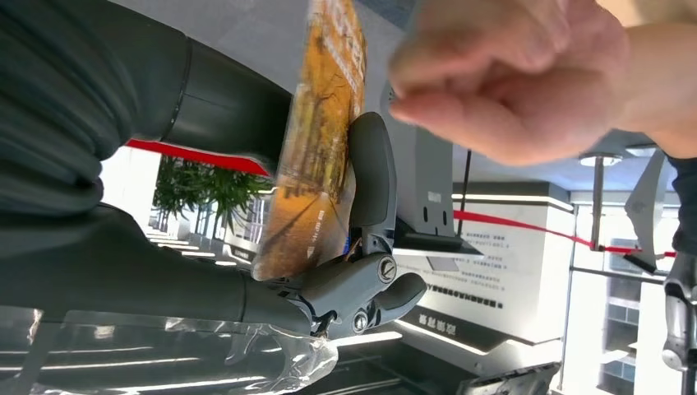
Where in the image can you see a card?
(316, 149)

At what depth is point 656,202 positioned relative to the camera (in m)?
3.058

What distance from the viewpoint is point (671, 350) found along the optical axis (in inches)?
61.53
